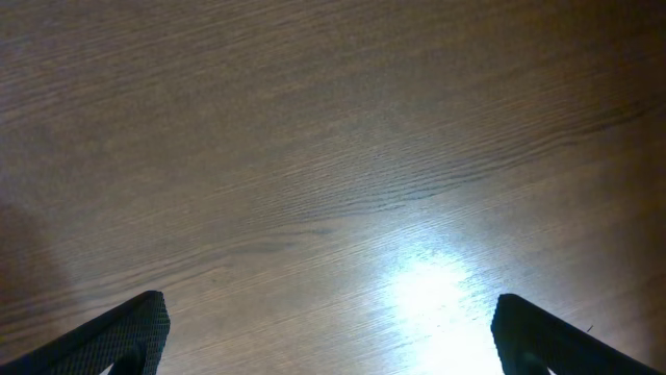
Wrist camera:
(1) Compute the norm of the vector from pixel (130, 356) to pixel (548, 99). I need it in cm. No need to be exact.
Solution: A string stretched from pixel (130, 356) to pixel (548, 99) would measure 39cm.
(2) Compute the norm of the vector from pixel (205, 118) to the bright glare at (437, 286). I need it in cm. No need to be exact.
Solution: A string stretched from pixel (205, 118) to the bright glare at (437, 286) would measure 29cm.
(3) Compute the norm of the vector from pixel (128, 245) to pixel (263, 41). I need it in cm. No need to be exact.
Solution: A string stretched from pixel (128, 245) to pixel (263, 41) would measure 22cm.
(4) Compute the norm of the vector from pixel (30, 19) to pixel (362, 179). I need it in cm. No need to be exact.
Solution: A string stretched from pixel (30, 19) to pixel (362, 179) would measure 29cm.
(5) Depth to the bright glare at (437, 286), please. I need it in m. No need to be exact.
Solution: The z-distance from the camera to the bright glare at (437, 286) is 0.36m.
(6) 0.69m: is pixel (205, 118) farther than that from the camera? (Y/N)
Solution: N
